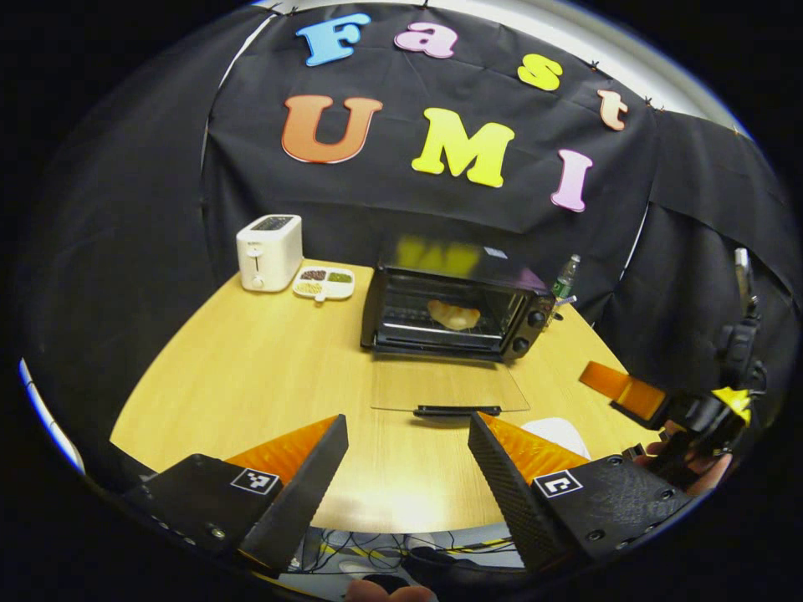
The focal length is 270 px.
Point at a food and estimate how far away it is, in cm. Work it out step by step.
Location: (453, 313)
Edge pixels: (428, 311), (477, 322)
Apparent size = √((477 - 428)² + (322 - 311)²) = 50 px
True size ≈ 9.4 cm
Distance from the camera = focal length · true size / apparent size = 270 · 9.4 / 50 = 50.8 cm
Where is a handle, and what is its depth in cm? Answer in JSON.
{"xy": [457, 410], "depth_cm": 34.2}
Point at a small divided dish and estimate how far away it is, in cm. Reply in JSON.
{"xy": [324, 283], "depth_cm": 60.9}
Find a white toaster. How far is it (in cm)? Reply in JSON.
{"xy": [269, 251], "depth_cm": 48.7}
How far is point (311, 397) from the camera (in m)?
0.354
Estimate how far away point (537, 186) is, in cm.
80.5
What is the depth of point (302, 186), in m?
0.677
